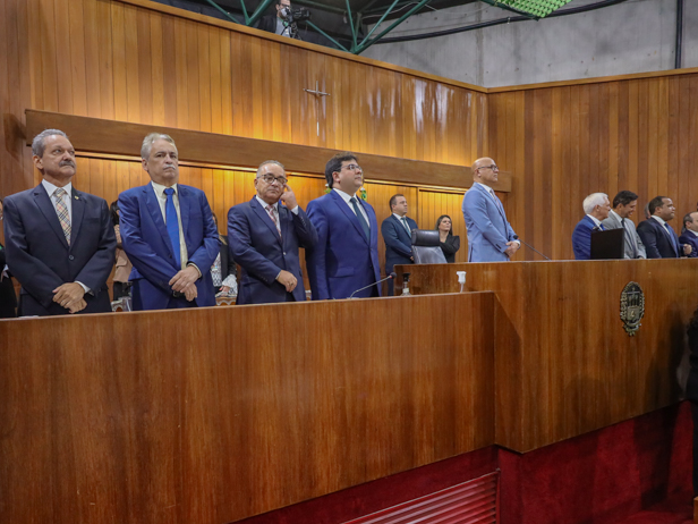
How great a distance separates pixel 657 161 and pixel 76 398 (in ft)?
22.0

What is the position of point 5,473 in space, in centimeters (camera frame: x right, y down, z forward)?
(-71, 44, 109)

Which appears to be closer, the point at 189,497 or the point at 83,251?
the point at 189,497

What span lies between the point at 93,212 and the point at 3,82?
214 cm

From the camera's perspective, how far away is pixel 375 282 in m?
2.75

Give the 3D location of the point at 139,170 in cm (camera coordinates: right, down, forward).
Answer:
(-161, -69, 425)

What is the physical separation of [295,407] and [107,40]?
359 centimetres

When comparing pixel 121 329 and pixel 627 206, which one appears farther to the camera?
pixel 627 206

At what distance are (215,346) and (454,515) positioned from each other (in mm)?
1189

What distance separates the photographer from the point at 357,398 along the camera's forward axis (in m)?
1.74

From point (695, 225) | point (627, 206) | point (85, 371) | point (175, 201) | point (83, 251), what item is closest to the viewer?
point (85, 371)

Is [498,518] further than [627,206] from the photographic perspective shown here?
No

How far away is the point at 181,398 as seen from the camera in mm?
1358

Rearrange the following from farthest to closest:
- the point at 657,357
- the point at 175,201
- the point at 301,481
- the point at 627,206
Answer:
the point at 627,206, the point at 657,357, the point at 175,201, the point at 301,481

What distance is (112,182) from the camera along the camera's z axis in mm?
4084

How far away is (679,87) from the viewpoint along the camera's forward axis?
645cm

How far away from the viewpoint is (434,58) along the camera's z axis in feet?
27.2

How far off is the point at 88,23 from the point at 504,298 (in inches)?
139

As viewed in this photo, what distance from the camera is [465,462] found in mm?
2122

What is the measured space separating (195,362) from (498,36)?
7616mm

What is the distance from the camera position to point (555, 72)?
7.67 meters

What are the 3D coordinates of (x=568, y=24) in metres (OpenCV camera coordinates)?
(2.69, -2.94, 7.60)

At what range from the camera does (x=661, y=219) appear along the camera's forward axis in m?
4.48
